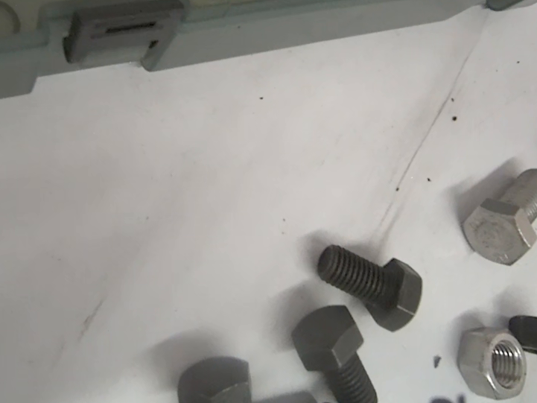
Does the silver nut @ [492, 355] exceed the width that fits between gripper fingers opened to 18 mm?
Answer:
yes
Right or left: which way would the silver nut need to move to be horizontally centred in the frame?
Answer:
left
